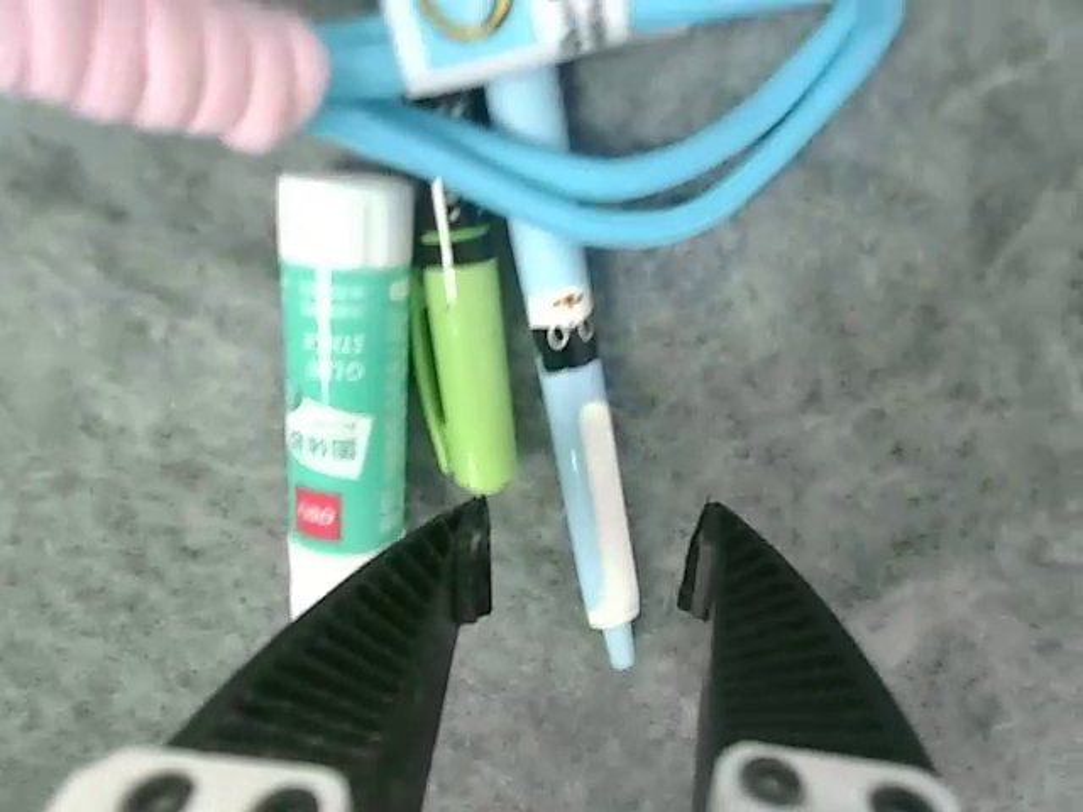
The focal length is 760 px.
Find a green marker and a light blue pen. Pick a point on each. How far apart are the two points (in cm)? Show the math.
Green marker: pixel (461, 362), depth ~ 13.0 cm
Light blue pen: pixel (574, 408), depth ~ 13.3 cm
Difference in the image plane ~ 2.1 cm
Depth difference = 13.3 - 13.0 = 0.3 cm
Straight-line distance = sqrt(difference in the image plane**2 + depth difference**2) = sqrt(2.1**2 + 0.3**2) = 2.1 cm
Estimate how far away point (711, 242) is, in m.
0.134
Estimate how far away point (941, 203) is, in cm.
13.3
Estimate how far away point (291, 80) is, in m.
0.092
